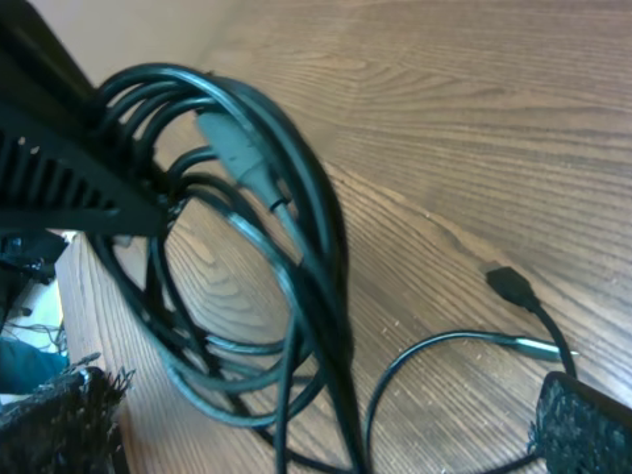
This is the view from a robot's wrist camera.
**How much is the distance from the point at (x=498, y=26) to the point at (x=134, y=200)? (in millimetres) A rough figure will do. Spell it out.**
three hundred seventy-one millimetres

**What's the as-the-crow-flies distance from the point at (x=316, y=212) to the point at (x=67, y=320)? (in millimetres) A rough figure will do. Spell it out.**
seven hundred twelve millimetres

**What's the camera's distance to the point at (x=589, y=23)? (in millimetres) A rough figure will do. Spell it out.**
three hundred seventeen millimetres

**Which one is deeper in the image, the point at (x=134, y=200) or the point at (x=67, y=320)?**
the point at (x=67, y=320)

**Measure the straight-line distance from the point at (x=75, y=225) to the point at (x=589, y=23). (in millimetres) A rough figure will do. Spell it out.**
three hundred seventy-four millimetres

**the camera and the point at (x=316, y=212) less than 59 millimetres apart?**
no

